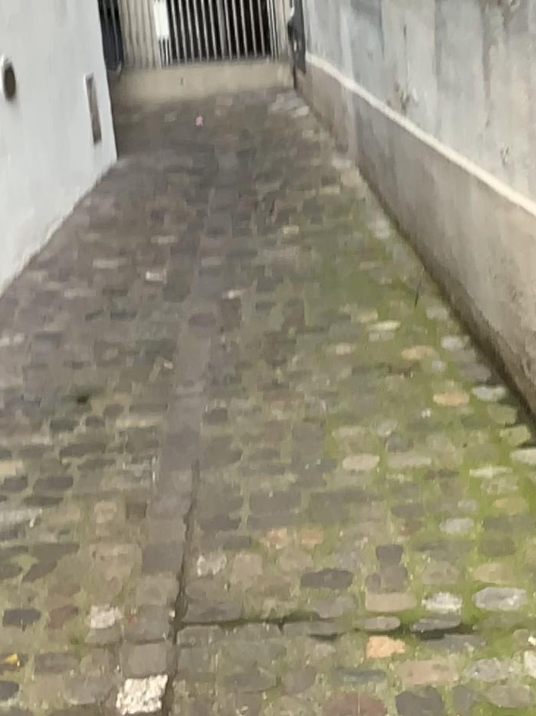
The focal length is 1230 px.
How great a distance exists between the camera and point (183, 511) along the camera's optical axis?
2829 millimetres

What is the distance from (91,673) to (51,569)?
368mm

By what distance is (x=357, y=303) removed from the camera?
3871mm

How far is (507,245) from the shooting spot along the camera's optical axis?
3.08 meters

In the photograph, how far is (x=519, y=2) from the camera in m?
2.77

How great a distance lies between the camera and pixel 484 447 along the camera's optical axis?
296cm

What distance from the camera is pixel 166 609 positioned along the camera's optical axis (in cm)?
249

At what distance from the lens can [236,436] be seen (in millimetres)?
3135

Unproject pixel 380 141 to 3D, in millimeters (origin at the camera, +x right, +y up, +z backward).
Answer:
(437, 839, -4710)

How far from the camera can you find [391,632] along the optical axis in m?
2.36

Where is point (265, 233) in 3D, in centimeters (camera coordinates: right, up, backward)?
(-1, 46, -454)

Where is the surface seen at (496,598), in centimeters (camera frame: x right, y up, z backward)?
(44, -46, -242)

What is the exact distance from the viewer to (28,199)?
15.2ft
